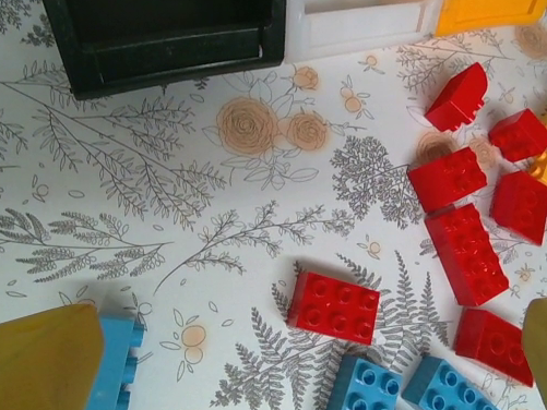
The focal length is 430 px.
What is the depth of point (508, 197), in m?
0.313
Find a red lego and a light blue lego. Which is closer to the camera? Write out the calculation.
Red lego: at (488, 339), depth ~ 27.0 cm
Light blue lego: at (367, 388), depth ~ 23.9 cm
Depths: 23.9 < 27.0
Answer: light blue lego
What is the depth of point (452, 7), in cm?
30.2
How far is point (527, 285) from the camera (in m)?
0.319
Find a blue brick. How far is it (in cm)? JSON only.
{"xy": [107, 405], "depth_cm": 18.6}
